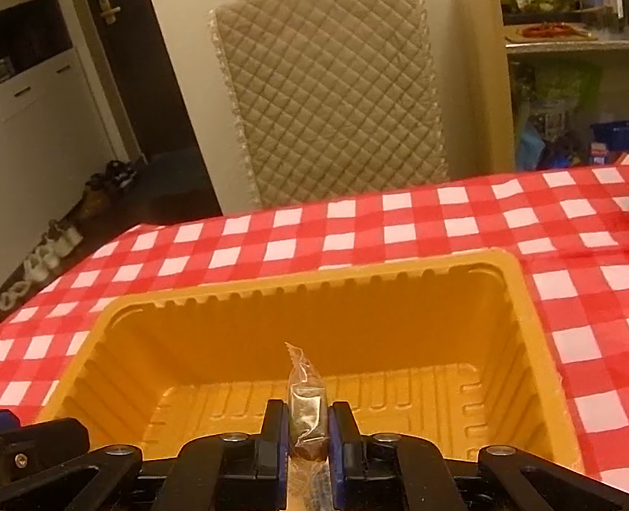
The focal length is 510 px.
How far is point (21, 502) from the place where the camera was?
2.65 inches

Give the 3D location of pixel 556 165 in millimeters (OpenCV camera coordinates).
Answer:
(476, -183, 945)

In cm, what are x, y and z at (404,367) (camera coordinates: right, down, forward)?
(5.8, 7.1, 32.5)

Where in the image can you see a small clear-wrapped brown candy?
(306,400)

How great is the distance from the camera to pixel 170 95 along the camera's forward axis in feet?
9.781

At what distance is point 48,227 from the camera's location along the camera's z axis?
95.65 inches

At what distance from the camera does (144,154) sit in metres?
3.228

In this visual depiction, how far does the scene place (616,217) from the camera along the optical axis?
0.408m

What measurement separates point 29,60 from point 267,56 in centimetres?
219.5

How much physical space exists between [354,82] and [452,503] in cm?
103.6

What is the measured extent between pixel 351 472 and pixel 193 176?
2843mm

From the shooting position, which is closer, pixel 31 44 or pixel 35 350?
pixel 35 350

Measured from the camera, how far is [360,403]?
1.019 ft

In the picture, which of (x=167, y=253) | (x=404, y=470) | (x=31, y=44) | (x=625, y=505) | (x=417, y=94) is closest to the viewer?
(x=625, y=505)

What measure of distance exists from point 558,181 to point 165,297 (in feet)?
1.251

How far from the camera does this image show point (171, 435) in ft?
1.049

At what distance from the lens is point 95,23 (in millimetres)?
2761

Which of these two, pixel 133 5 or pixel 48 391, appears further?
pixel 133 5
